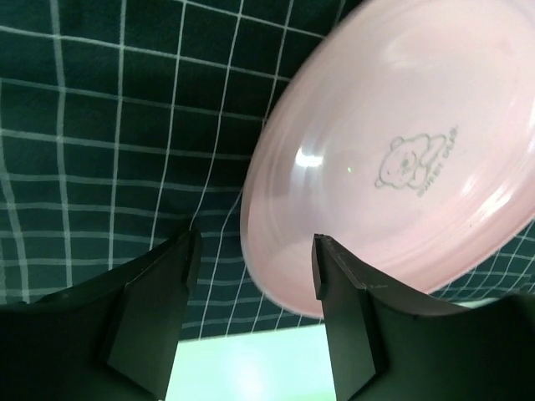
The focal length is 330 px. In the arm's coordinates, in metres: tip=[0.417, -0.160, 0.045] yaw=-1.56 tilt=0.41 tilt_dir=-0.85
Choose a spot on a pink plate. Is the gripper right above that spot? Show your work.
Pink plate: at (396, 146)
Where the gripper would land: (254, 240)
Offset right in the picture ≈ 0.077 m
Offset up in the picture ≈ 0.030 m
Picture right, in the arm's axes = (cos(yaw), sin(yaw)) = (cos(-1.56), sin(-1.56)) = (0.011, -1.000)
Picture up, in the arm's axes = (-sin(yaw), cos(yaw)) = (1.000, 0.011)
Move = offset right × picture right + offset up × picture up = 0.077 × (0.011, -1.000) + 0.030 × (1.000, 0.011) = (0.031, -0.077) m
Target = tip + move = (0.417, -0.160) + (0.031, -0.077) = (0.448, -0.237) m
Length of the move = √(0.031² + (-0.077)²) = 0.083 m
Lined up (within 0.02 m)? 0.083 ≥ 0.02, so no
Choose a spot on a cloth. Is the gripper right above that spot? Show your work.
Cloth: at (138, 102)
Where the gripper would land: (254, 240)
Offset right in the picture ≈ -0.037 m
Offset up in the picture ≈ 0.063 m
Picture right, in the arm's axes = (cos(yaw), sin(yaw)) = (cos(-1.56), sin(-1.56)) = (0.011, -1.000)
Picture up, in the arm's axes = (-sin(yaw), cos(yaw)) = (1.000, 0.011)
Move = offset right × picture right + offset up × picture up = -0.037 × (0.011, -1.000) + 0.063 × (1.000, 0.011) = (0.063, 0.038) m
Target = tip + move = (0.417, -0.160) + (0.063, 0.038) = (0.480, -0.122) m
Length of the move = √(0.063² + 0.038²) = 0.074 m
Lined up (within 0.02 m)? 0.074 ≥ 0.02, so no
